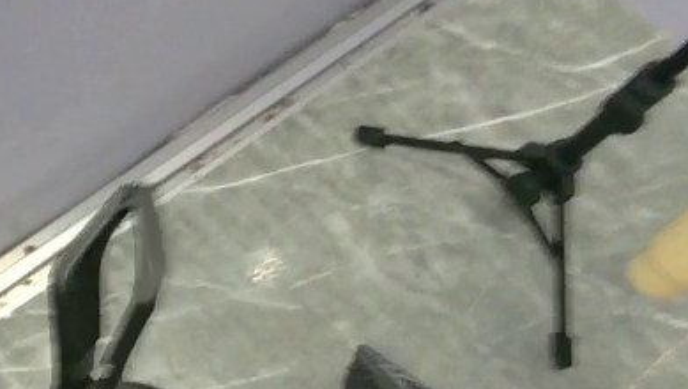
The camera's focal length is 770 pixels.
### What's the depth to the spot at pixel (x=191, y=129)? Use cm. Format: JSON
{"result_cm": 52.4}

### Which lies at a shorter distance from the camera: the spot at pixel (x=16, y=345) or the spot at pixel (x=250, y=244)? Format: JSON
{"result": "spot at pixel (x=16, y=345)"}

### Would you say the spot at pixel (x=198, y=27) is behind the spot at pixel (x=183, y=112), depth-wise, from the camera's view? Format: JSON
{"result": false}

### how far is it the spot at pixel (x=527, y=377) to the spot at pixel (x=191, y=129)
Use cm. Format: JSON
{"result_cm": 27.2}

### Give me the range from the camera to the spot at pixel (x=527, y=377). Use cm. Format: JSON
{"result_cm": 50.1}

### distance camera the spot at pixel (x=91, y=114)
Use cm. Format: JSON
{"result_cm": 41.8}

